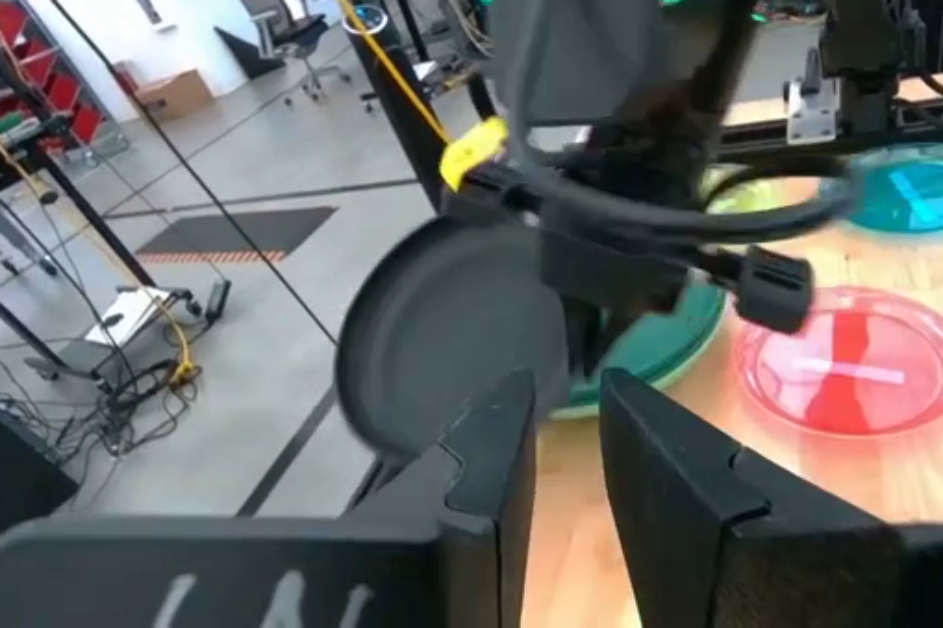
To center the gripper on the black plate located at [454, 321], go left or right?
left
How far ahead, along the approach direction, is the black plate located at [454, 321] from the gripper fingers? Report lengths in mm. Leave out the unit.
313
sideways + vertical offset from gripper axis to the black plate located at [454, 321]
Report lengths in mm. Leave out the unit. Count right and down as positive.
(-55, 109)
